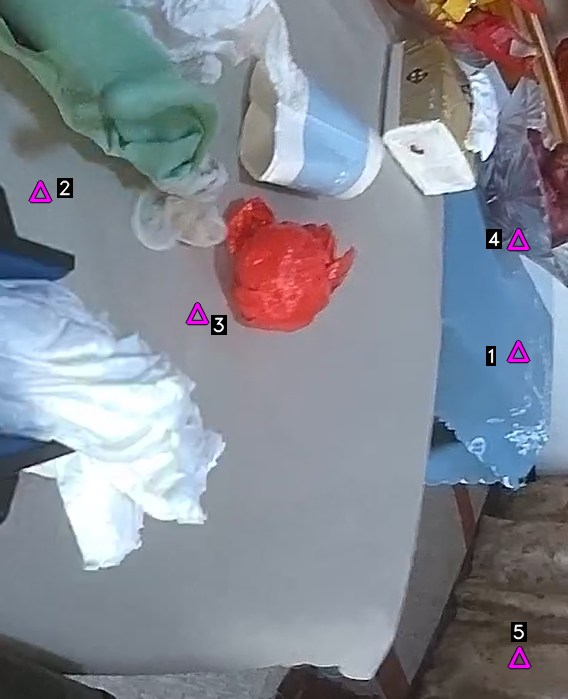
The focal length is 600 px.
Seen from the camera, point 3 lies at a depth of 10.6 inches.
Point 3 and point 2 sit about 3.7 inches from each other.
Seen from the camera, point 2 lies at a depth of 8.0 inches.
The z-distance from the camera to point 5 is 67.0 inches.
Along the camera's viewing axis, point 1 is 30.8 inches out.
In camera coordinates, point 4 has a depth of 26.2 inches.
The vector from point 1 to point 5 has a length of 57.7 inches.
